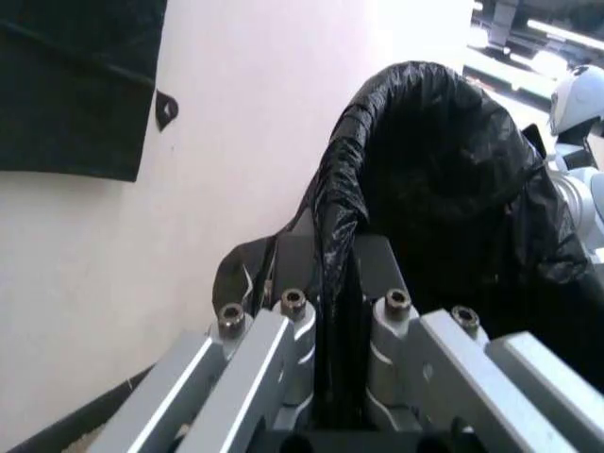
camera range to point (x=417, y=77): 16 cm
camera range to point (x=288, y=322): 8 cm
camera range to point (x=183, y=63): 50 cm
